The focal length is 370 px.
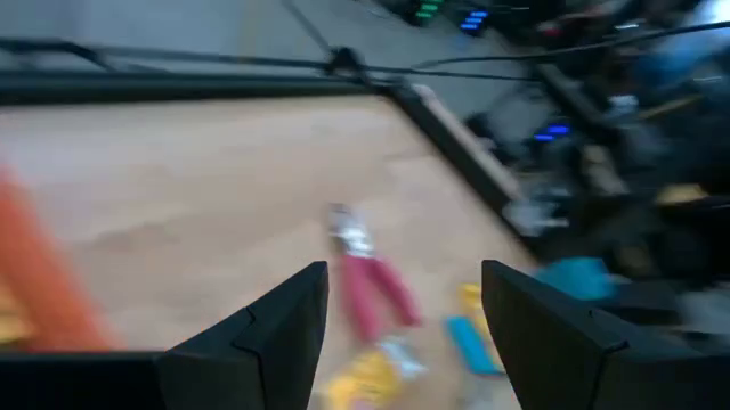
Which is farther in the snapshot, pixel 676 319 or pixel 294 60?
pixel 294 60

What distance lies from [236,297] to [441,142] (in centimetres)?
43.4

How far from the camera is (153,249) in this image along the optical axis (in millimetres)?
243

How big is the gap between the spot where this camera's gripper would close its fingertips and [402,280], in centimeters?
25.9

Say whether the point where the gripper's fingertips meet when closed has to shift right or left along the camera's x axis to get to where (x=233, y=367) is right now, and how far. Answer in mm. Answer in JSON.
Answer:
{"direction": "left", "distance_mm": 29}

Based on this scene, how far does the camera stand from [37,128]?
0.247m

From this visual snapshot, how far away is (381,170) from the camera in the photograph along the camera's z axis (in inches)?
18.46

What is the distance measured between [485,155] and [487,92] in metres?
4.071

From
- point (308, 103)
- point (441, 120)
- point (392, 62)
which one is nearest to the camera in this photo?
point (308, 103)

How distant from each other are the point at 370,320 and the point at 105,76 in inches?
11.11

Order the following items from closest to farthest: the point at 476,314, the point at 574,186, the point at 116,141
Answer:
1. the point at 116,141
2. the point at 574,186
3. the point at 476,314

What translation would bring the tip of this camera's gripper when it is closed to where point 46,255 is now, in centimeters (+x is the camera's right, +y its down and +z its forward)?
(-14.9, 0.1, 4.8)

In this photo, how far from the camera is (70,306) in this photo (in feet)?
0.507

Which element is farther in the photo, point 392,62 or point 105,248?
point 392,62

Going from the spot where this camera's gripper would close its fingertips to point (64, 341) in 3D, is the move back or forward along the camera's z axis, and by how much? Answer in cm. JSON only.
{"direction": "forward", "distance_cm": 4.7}

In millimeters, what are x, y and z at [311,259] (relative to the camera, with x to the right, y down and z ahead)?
(-48, 43, 316)

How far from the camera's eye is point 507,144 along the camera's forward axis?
3120 mm

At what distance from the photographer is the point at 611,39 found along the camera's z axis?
1021mm

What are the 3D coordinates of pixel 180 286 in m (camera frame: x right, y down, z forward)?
(-0.122, 0.051, 0.239)

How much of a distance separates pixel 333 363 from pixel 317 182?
0.597 feet

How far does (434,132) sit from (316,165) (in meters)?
0.272

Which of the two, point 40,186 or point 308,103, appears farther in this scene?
point 308,103

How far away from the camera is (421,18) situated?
15.109 feet

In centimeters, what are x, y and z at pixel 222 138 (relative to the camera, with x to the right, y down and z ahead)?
(-13.5, -6.6, 34.3)

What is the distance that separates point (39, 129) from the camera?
0.813 ft

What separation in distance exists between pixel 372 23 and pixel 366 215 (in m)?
3.887

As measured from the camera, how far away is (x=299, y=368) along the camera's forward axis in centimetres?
7.8
